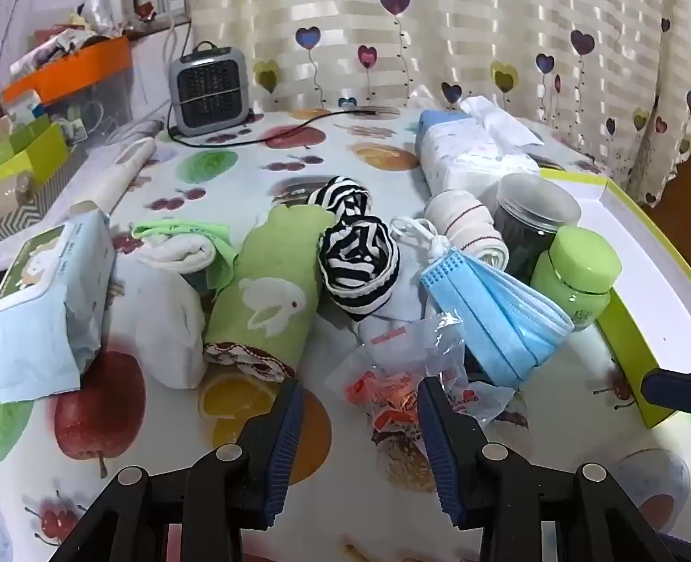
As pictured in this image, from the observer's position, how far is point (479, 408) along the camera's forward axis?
0.143 m

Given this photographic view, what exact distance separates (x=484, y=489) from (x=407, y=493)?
0.093 m

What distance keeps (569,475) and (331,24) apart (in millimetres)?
694

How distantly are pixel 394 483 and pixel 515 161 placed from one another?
25.6 centimetres

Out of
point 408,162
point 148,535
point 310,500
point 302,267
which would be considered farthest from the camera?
point 408,162

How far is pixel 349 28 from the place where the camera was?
1.705 ft

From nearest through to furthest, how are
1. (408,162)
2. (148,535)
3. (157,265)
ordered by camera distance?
1. (148,535)
2. (157,265)
3. (408,162)

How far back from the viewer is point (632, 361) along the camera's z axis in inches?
6.69

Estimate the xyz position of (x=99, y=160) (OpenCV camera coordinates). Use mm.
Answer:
(-435, -218, 464)

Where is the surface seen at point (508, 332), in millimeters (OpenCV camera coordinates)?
(80, 25, 154)

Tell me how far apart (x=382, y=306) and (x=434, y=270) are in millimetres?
33

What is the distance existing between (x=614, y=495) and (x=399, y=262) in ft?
0.501

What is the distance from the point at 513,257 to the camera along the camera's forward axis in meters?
0.239

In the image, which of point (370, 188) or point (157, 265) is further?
point (370, 188)

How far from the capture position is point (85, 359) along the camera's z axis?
0.168m

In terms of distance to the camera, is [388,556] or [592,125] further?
[592,125]

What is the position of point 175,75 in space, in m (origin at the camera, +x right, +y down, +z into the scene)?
(-0.248, -0.300, 0.388)

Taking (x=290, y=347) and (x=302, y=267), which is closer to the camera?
(x=290, y=347)

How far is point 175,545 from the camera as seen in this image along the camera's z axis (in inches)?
4.57

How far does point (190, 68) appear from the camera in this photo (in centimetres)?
38.8

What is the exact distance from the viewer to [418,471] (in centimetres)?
14.8

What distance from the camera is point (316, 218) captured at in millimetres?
209

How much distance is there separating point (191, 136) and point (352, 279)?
0.451 meters
